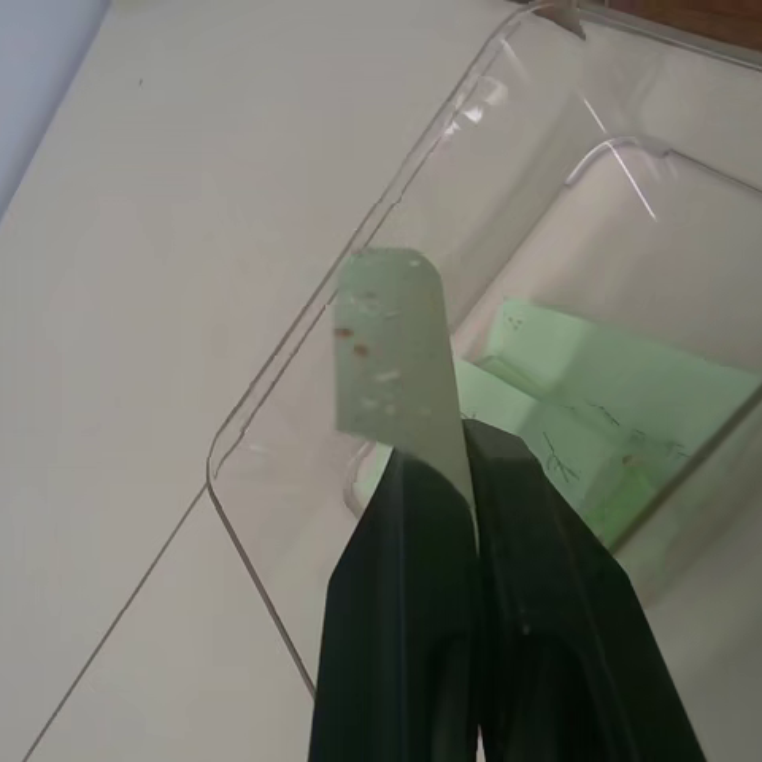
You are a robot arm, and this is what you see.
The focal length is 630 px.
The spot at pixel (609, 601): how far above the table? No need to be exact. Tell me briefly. It's 103mm up.
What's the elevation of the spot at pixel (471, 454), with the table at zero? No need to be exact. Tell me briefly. It's 101mm up.
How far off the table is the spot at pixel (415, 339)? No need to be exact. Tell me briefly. Its height is 103mm.
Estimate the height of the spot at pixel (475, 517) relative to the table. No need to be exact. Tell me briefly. It's 107mm up.
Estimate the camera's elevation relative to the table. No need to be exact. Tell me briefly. The camera is at 169mm.
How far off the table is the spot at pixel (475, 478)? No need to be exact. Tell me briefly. It's 103mm up.
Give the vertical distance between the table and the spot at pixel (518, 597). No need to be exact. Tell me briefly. It's 111mm up.
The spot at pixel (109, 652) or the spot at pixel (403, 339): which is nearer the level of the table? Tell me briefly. The spot at pixel (109, 652) is lower.
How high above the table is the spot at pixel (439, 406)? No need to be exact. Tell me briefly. It's 101mm up.
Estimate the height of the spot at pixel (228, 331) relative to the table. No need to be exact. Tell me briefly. It's 0mm up.
